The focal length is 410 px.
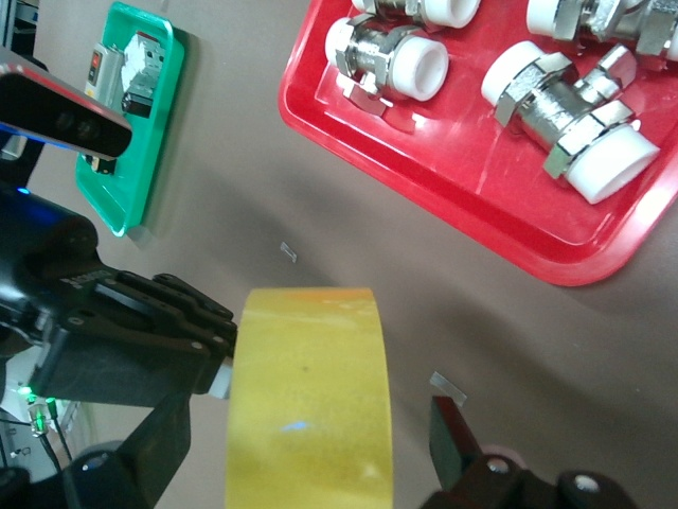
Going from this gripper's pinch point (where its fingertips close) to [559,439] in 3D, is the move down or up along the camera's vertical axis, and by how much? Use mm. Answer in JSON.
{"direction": "down", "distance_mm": 59}

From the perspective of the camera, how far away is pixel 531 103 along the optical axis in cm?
23.5

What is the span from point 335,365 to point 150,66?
1.994 feet

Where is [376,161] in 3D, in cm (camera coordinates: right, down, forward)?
(2.8, -7.6, 33.2)

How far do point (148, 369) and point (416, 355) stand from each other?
0.704ft

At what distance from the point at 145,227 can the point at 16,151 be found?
0.479 m

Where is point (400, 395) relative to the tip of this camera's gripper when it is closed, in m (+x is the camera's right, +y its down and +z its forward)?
(0.060, 0.056, 0.177)

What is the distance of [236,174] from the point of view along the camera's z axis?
49.6cm

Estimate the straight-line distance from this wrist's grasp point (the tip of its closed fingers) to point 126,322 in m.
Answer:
0.095

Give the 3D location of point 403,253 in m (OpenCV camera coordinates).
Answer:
(0.051, -0.002, 0.343)

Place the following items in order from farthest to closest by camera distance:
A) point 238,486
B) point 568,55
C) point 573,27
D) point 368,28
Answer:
point 368,28 > point 568,55 > point 573,27 > point 238,486

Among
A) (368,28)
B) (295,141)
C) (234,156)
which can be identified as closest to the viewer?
(368,28)

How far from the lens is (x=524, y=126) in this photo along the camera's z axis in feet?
0.813

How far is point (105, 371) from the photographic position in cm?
16.9

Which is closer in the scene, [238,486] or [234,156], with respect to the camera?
[238,486]

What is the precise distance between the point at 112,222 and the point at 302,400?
0.663 m

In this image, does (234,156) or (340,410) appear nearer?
(340,410)

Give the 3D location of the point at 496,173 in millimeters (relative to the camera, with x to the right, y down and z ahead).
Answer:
(109, -59, 289)

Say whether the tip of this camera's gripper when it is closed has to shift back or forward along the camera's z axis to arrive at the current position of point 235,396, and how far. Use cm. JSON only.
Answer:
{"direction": "back", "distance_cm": 3.4}

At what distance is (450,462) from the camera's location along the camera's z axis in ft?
0.394

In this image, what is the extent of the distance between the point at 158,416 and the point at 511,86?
24.2cm

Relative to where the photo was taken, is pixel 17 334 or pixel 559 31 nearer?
pixel 17 334

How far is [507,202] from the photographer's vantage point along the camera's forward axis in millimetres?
284

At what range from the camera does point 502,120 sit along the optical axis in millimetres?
253

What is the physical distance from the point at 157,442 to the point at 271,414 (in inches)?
1.38

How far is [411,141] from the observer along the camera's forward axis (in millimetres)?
337

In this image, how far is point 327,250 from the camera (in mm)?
398
